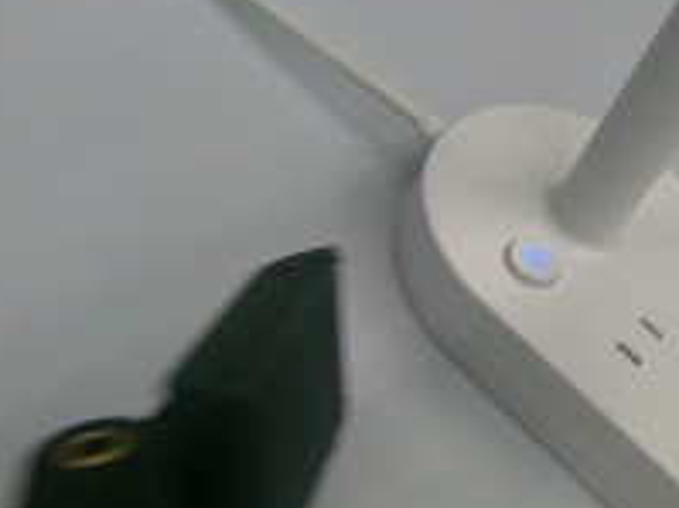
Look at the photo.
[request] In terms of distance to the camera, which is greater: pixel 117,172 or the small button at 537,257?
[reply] It would be pixel 117,172.
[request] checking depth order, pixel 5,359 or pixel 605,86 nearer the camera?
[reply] Closer: pixel 5,359
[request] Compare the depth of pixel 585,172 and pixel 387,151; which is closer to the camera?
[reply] Pretty sure it's pixel 585,172.
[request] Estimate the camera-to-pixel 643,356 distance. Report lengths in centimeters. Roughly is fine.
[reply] Roughly 19 centimeters.
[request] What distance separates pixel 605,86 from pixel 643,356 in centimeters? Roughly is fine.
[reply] I'd say 16 centimeters.
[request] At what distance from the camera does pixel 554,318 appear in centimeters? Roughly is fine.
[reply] Somewhere near 19 centimeters.
